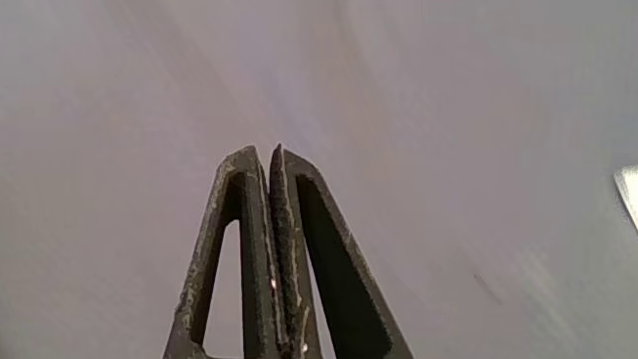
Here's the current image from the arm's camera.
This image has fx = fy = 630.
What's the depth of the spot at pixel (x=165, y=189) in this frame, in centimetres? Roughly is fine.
28
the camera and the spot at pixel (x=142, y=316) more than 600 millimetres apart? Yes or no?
no
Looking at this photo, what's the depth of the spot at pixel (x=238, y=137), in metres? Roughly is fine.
0.31
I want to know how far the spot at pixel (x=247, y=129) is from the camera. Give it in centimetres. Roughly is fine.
31
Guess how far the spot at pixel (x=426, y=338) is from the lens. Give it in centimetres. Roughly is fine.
28
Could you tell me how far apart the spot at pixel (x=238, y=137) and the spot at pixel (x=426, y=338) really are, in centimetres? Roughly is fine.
13
